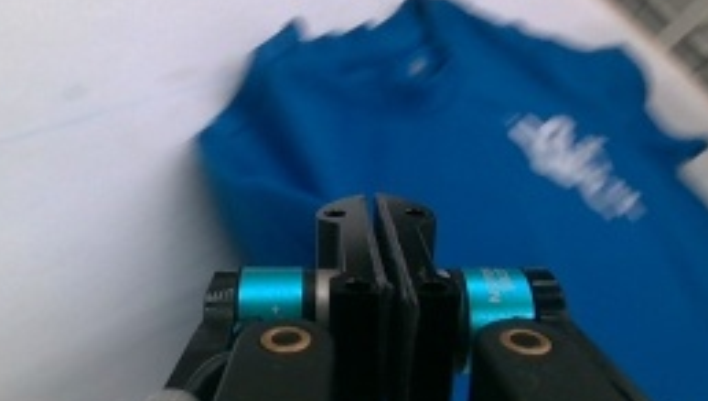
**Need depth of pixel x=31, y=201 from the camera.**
17.7 centimetres

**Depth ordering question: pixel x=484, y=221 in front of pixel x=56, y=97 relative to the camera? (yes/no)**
No

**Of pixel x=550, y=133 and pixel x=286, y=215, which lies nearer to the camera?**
Pixel x=286, y=215

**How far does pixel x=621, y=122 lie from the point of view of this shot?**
42.3 centimetres

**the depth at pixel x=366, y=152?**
26.7 centimetres

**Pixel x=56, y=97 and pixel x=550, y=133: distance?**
27.5 centimetres

